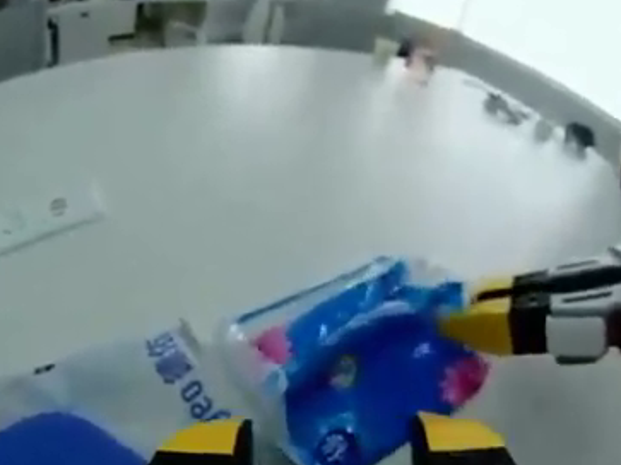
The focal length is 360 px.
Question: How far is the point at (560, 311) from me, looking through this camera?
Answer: The point at (560, 311) sits about 14.5 cm away.

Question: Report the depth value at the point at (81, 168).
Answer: Estimated at 30.5 cm.

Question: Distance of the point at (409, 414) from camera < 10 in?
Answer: yes

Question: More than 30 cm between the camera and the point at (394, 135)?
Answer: yes

